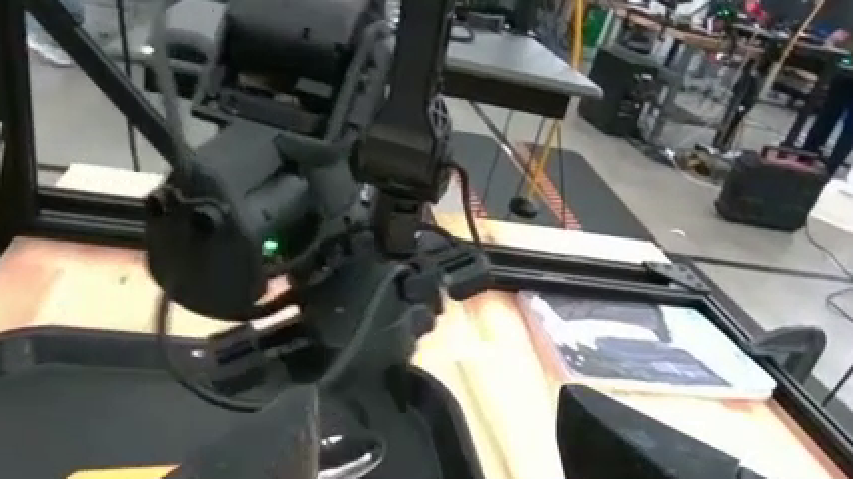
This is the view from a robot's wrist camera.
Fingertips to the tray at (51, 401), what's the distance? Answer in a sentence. From the end effector fingertips to the tray at (51, 401) it is 40.7 cm.
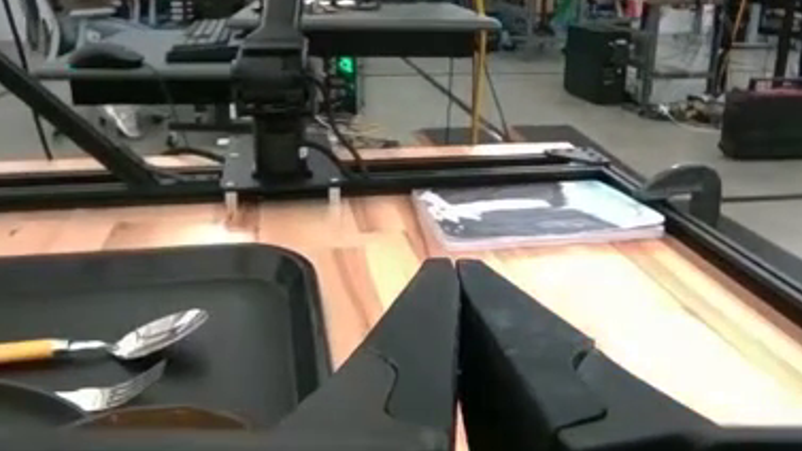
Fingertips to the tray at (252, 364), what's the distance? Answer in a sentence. From the end effector fingertips to the tray at (252, 364) it is 36.9 cm.
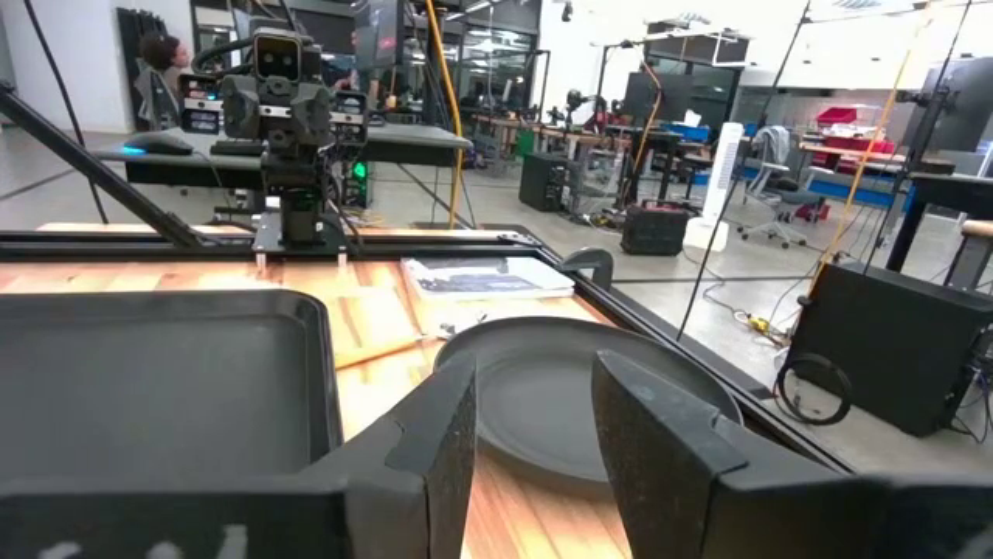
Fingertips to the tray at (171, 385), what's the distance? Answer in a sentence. From the end effector fingertips to the tray at (171, 385) it is 41.1 cm.
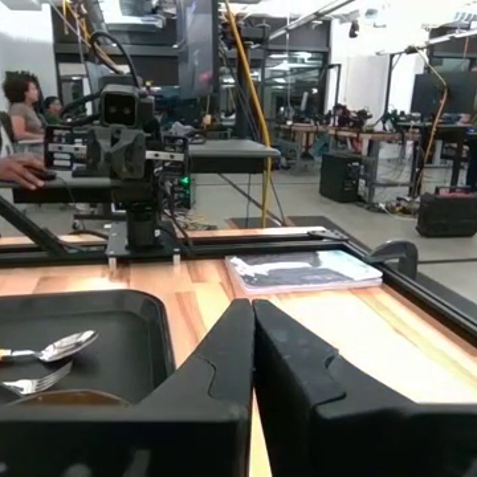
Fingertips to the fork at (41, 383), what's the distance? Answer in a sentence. From the end effector fingertips to the fork at (41, 383) it is 36.9 cm.
